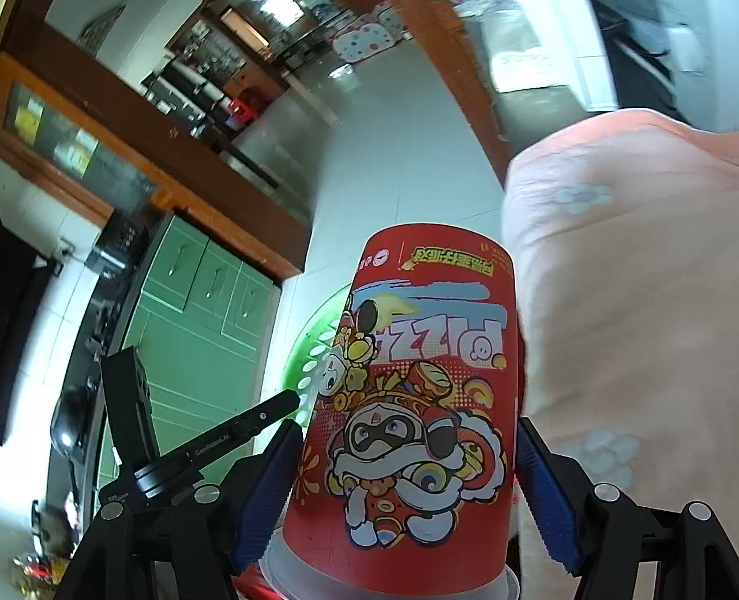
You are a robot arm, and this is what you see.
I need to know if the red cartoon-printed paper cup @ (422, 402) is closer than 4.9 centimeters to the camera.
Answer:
no
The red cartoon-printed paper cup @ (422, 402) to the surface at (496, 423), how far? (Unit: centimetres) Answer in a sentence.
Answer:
Measured in 3D, the distance from the red cartoon-printed paper cup @ (422, 402) to the surface at (496, 423) is 2.2 centimeters.
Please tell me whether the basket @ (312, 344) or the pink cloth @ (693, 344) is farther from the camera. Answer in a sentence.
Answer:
Given the basket @ (312, 344) and the pink cloth @ (693, 344), the farther one from the lens is the basket.
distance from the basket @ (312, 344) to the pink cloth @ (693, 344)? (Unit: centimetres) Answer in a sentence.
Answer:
The pink cloth @ (693, 344) lies at a distance from the basket @ (312, 344) of about 40.3 centimeters.
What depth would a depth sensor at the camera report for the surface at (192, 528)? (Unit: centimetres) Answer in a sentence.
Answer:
Looking through the camera, the surface at (192, 528) is about 5.6 centimeters away.
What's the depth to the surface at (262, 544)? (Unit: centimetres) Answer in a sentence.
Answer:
In this image, the depth of the surface at (262, 544) is roughly 6.9 centimeters.
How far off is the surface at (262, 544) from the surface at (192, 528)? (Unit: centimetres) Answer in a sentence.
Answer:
The surface at (192, 528) and the surface at (262, 544) are 2.1 centimeters apart.
